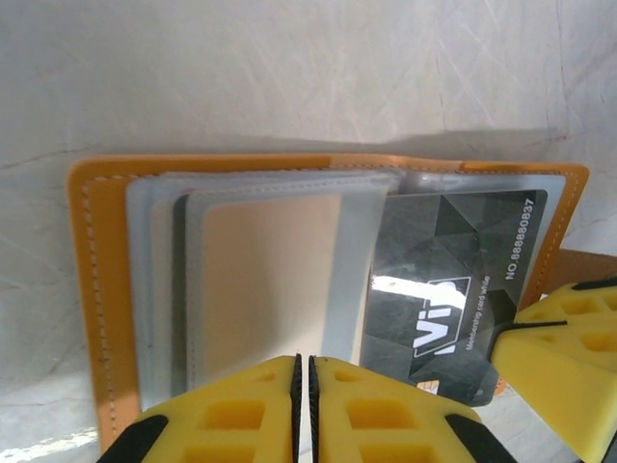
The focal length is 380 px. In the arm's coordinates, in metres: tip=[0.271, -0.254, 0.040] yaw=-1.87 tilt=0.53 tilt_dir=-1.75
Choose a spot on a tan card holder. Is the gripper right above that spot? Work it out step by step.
Tan card holder: pixel (96, 289)
Where the gripper would land: (287, 352)
Error right in the image ≈ -0.040 m
Error up in the image ≈ 0.027 m
Image right, in the arm's axes = (cos(yaw), sin(yaw)) = (cos(-1.87), sin(-1.87)) = (-0.295, -0.956)
Image up, in the arm's axes = (-sin(yaw), cos(yaw)) = (0.956, -0.295)
Move = error right × image right + error up × image up = -0.040 × (-0.295, -0.956) + 0.027 × (0.956, -0.295) = (0.038, 0.030) m
Target = tip + move = (0.271, -0.254) + (0.038, 0.030) = (0.309, -0.224) m
Distance to move = √(0.038² + 0.030²) = 0.048 m
Lined up (within 0.02 m)? 0.048 ≥ 0.02, so no
